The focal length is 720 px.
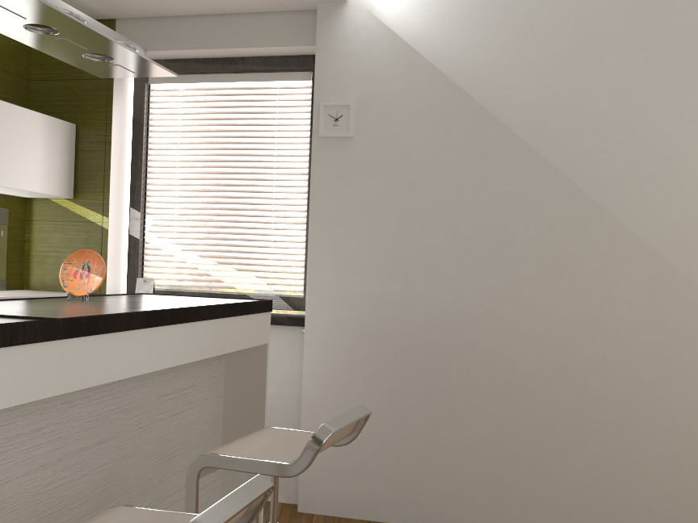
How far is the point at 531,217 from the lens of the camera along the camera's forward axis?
346cm

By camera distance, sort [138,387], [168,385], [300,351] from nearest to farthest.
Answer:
[138,387] → [168,385] → [300,351]

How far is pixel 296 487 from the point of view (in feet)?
12.7

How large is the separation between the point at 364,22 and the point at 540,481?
246 centimetres

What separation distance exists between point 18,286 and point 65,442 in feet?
7.88

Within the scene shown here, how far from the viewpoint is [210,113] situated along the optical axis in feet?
13.9

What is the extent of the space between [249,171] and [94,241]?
99 cm

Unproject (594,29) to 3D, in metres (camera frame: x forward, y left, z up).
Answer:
(3.40, -1.17, 1.11)

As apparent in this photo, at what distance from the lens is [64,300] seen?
2.68m

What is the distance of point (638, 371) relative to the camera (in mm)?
3318

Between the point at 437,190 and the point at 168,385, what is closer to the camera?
the point at 168,385

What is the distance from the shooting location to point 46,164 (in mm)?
4001

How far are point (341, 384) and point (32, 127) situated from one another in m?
2.13

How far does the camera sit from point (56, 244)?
4.28 meters

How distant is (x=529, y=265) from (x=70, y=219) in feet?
8.66

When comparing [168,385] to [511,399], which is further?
[511,399]

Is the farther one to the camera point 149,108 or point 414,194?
point 149,108

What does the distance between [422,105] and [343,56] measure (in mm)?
495

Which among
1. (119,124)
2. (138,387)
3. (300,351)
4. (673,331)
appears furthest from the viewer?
(119,124)

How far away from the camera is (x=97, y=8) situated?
13.2 ft

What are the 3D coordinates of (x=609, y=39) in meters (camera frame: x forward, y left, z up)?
(3.38, -1.24, 1.05)

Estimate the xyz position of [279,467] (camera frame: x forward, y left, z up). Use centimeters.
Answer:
(199, 19, -57)

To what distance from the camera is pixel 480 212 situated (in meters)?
3.53
